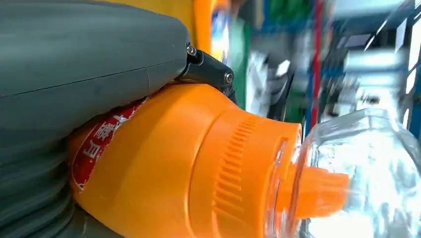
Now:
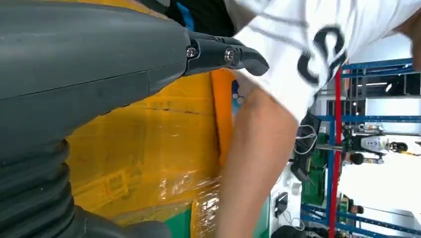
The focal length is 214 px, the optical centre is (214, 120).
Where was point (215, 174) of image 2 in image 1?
hidden
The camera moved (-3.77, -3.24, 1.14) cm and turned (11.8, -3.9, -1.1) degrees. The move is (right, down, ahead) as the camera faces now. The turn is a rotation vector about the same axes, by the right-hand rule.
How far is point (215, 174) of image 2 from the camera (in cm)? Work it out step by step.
Same point in image 1: hidden, so can't triangulate
Estimated depth ≈ 47.3 cm
